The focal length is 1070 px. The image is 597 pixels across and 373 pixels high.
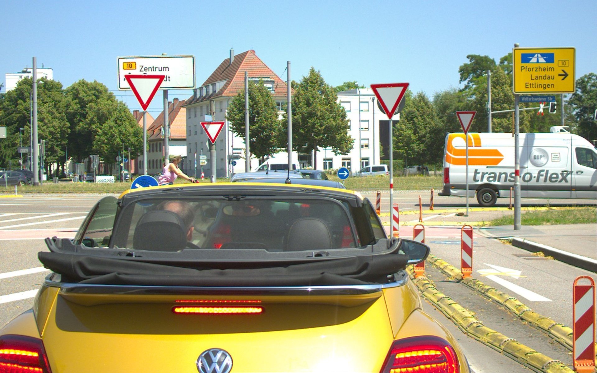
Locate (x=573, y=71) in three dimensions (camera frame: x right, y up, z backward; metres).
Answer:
(6.65, 2.64, -25.57)

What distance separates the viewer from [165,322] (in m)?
3.46

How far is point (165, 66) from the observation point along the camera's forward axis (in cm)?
2543

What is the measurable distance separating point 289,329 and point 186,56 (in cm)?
2244

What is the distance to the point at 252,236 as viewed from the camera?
462 centimetres

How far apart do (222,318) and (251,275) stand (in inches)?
14.3

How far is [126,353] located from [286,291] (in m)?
0.62

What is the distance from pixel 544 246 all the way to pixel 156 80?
822cm

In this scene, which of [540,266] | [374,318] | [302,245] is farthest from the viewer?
[540,266]

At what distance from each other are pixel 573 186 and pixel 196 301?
35273mm

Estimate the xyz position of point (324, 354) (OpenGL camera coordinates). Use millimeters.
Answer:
(89, -547, -3415)

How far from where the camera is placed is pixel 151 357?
3363 mm

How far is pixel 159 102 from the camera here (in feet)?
69.8

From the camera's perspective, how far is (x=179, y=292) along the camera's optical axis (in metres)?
3.64

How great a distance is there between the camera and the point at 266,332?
3453 mm

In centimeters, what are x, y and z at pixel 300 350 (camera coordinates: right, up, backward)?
(1, -53, -338)

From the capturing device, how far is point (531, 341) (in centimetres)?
952

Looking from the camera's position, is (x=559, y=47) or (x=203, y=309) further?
(x=559, y=47)

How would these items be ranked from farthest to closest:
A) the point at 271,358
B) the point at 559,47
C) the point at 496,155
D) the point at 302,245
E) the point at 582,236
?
1. the point at 496,155
2. the point at 559,47
3. the point at 582,236
4. the point at 302,245
5. the point at 271,358

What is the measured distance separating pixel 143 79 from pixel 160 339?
18.3m

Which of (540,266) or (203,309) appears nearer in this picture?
(203,309)

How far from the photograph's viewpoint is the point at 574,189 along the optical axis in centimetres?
3738

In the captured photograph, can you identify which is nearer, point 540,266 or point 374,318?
point 374,318
